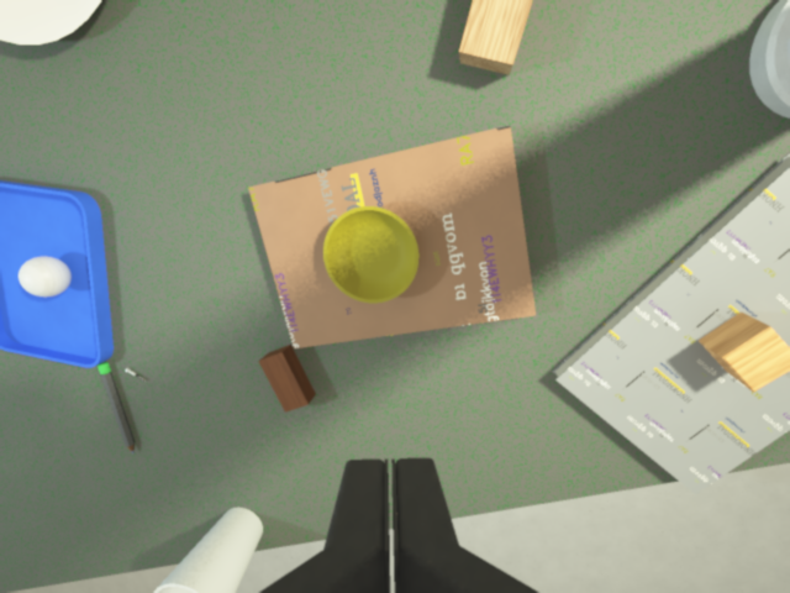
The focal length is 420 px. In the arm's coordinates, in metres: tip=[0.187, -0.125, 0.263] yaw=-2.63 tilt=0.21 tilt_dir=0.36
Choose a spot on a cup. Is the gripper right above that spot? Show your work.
Cup: pixel (217, 556)
Going straight down, the gripper lands at: (451, 262)
Error right in the picture ≈ -0.221 m
Error up in the picture ≈ -0.289 m
Picture right, in the arm's axes = (cos(yaw), sin(yaw)) = (cos(-2.63), sin(-2.63)) = (-0.872, -0.490)
Picture up, in the arm's axes = (-sin(yaw), cos(yaw)) = (0.490, -0.872)
Move = error right * picture right + error up * picture up = -0.221 * (-0.872, -0.490) + (-0.289) * (0.490, -0.872) = (0.051, 0.360) m
Target = tip + move = (0.187, -0.125) + (0.051, 0.360) = (0.238, 0.235) m
Distance to move = sqrt(0.051^2 + 0.360^2) = 0.364 m
Lined up (within 0.02 m)? 0.364 >= 0.02, so no
